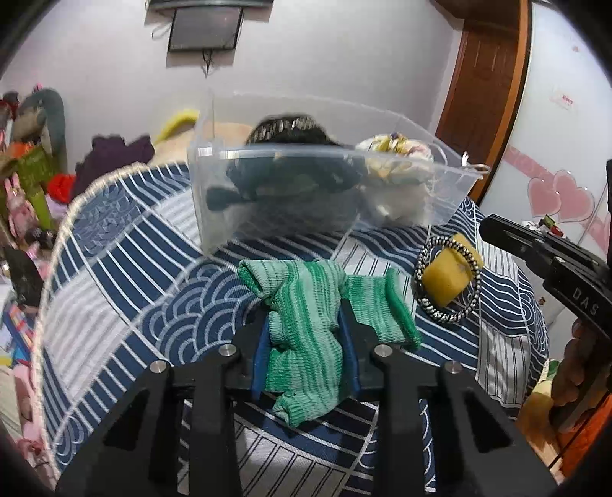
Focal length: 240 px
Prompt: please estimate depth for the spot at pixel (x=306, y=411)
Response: Roughly 8.3 centimetres.

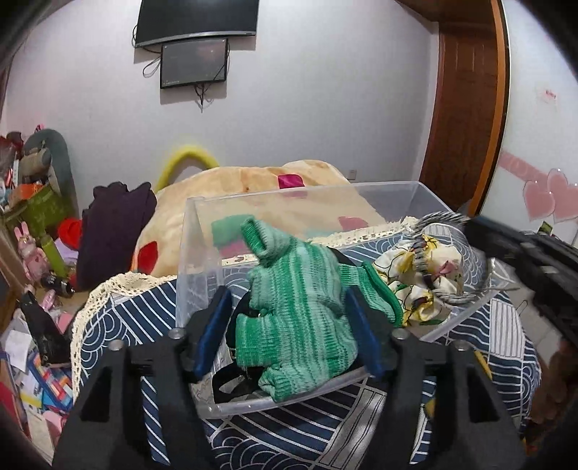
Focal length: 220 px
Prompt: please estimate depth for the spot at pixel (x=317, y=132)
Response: Roughly 148.5 centimetres.

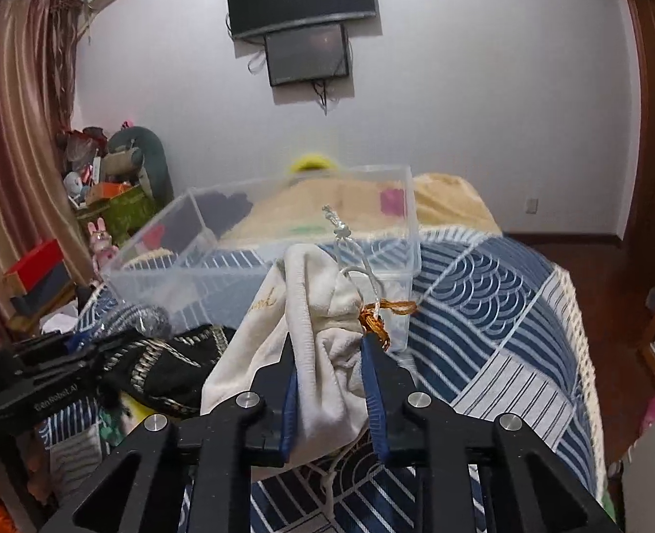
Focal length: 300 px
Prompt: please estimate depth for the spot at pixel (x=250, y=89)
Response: Roughly 136.1 centimetres.

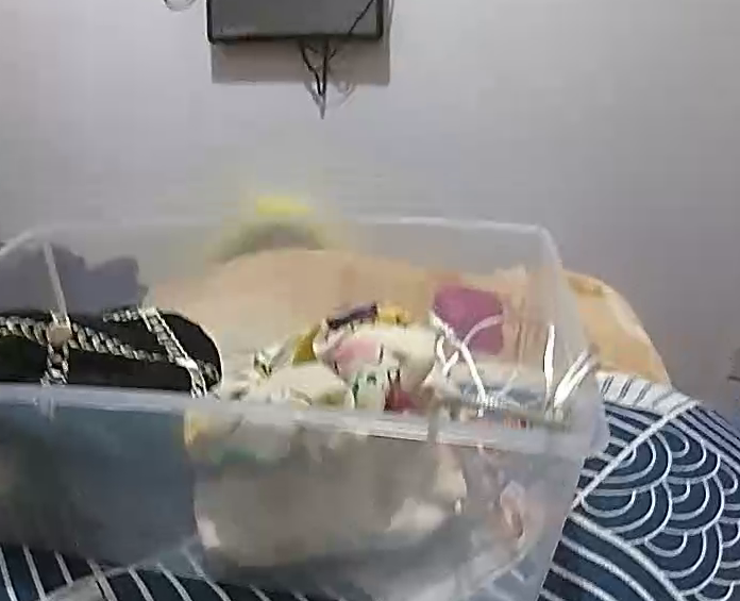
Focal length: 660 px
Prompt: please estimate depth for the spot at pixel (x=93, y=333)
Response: Roughly 21.8 centimetres.

